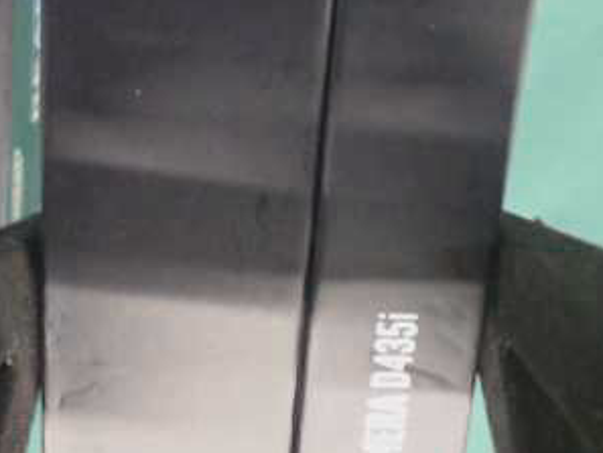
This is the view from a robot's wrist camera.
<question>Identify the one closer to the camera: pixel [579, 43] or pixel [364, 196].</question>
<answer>pixel [364, 196]</answer>
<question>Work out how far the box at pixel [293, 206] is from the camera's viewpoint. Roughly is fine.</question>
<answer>142 mm</answer>
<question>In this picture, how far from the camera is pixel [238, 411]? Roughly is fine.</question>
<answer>153 mm</answer>
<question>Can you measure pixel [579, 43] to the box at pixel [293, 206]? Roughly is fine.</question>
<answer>273 mm</answer>
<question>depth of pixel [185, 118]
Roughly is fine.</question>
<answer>138 mm</answer>
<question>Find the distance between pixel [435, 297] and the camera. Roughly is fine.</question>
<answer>148 mm</answer>
